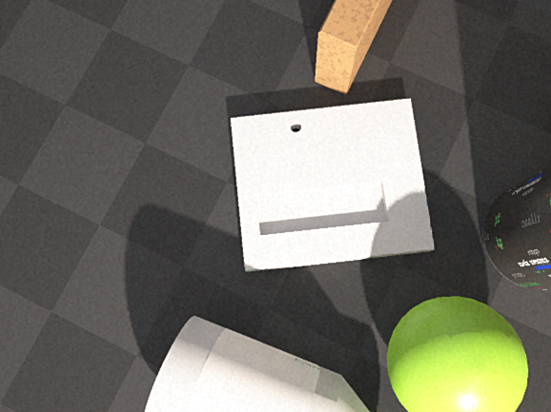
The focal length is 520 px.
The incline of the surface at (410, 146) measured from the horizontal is 0 degrees.
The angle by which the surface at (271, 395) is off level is 24 degrees.
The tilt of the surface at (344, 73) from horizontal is 90 degrees.
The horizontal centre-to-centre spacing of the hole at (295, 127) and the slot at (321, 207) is 43 mm.
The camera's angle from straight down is 11 degrees.
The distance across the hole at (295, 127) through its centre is 6 mm.
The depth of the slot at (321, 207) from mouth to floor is 5 mm.
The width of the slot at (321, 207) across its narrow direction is 20 mm.
